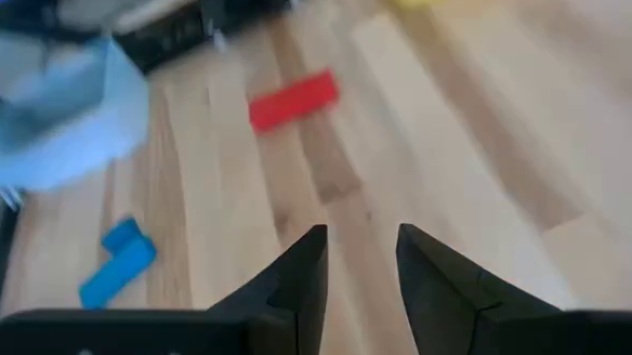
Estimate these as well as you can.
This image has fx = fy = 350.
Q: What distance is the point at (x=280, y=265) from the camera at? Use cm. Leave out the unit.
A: 7.7
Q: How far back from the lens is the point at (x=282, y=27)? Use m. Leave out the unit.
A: 0.422
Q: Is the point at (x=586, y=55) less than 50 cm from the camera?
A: yep
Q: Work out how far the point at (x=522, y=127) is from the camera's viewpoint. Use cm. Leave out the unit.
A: 25.5
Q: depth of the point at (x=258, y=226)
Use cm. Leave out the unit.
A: 30.8
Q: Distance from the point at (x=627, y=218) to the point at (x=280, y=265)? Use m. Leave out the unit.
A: 0.234
